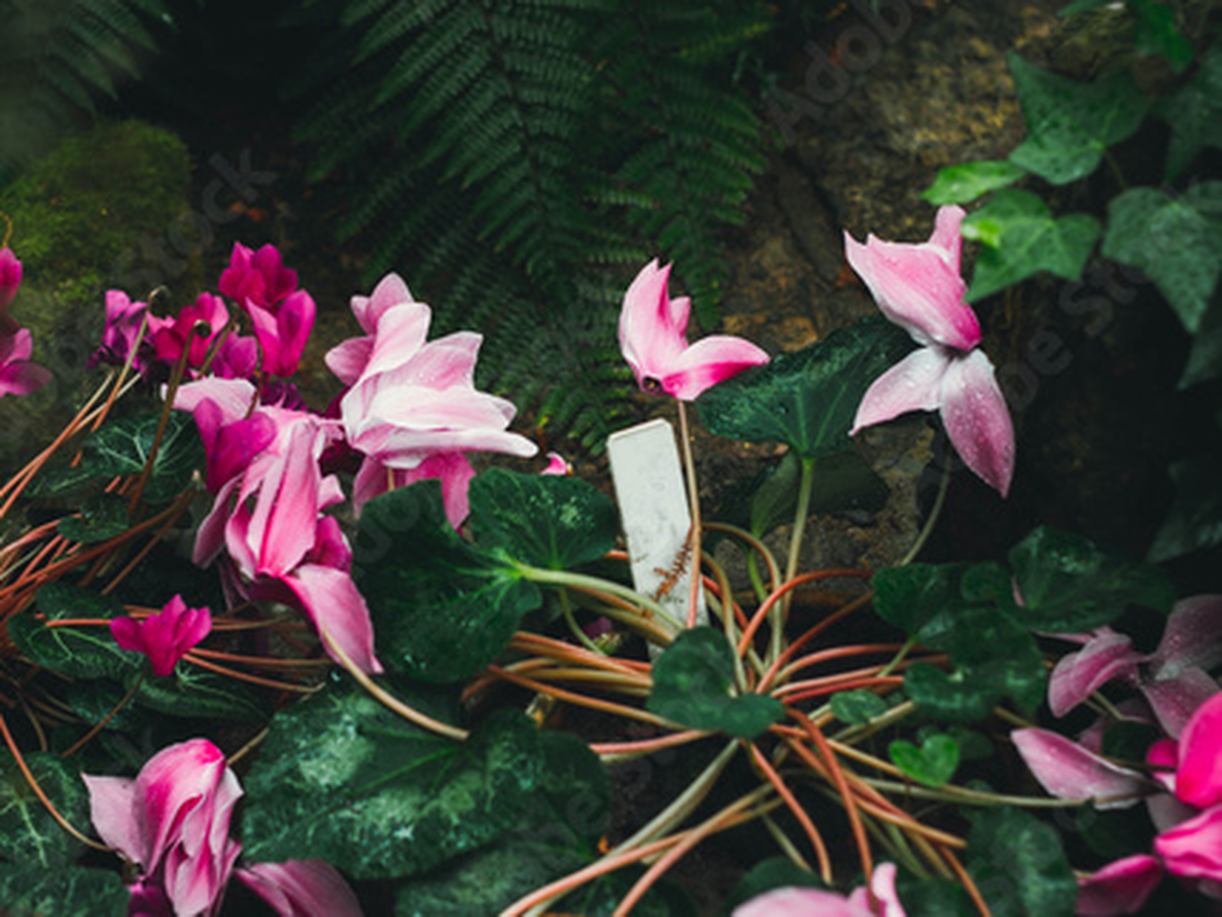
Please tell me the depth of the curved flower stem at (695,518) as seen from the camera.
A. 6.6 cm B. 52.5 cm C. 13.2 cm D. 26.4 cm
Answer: B.
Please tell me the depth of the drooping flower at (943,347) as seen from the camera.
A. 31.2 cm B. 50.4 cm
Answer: B.
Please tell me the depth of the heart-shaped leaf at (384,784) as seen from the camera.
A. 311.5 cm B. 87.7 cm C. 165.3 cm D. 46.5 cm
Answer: D.
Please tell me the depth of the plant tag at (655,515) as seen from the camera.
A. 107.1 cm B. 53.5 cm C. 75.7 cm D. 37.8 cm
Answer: B.
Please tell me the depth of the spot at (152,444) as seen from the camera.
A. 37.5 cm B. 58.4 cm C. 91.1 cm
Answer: B.
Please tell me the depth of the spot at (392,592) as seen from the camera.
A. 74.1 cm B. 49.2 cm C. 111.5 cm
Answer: B.
